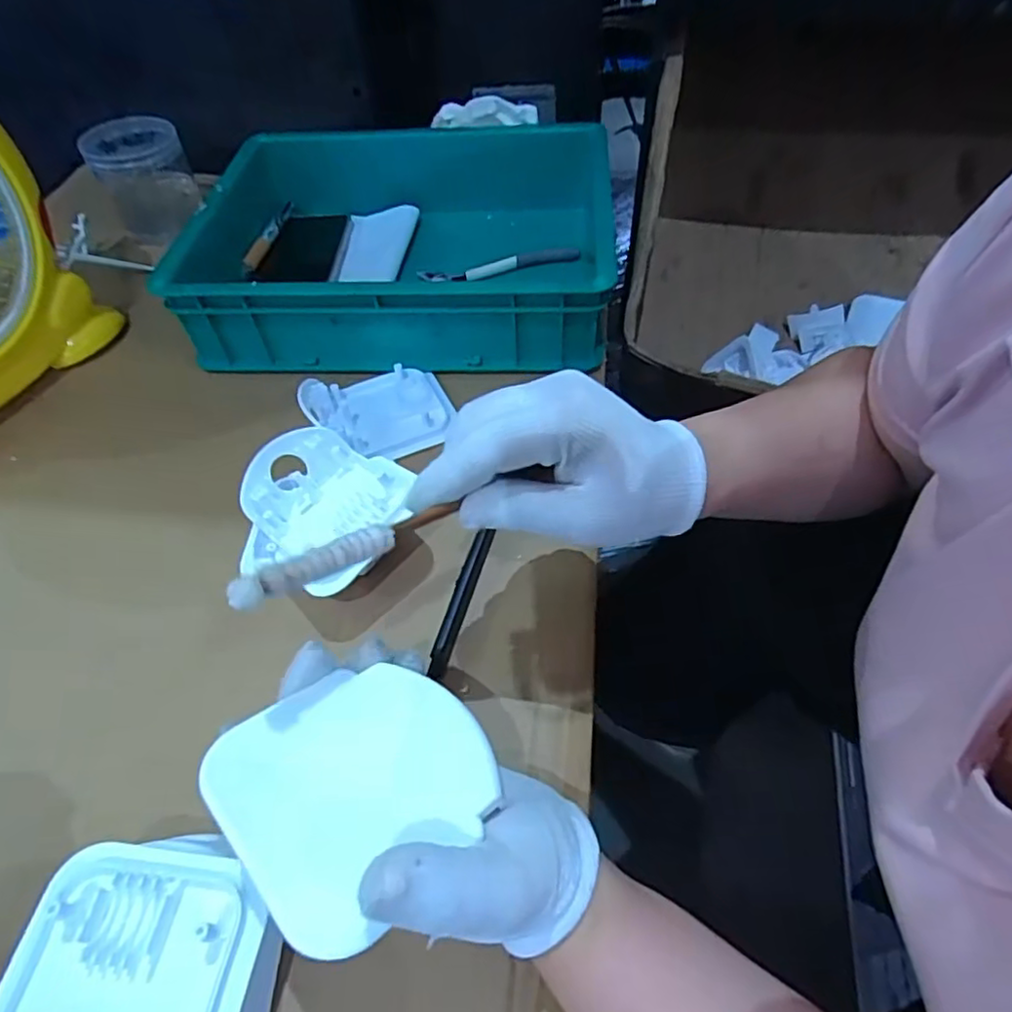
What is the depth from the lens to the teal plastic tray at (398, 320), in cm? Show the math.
Edges: (151, 277), (617, 277)
True size across the view ≈ 39.7 cm
Apparent size = 617 − 151 = 466 px
Focal length ≈ 640 px
Depth = focal length × true size ÷ apparent size = 640 × 39.7 ÷ 466 = 54.5 cm
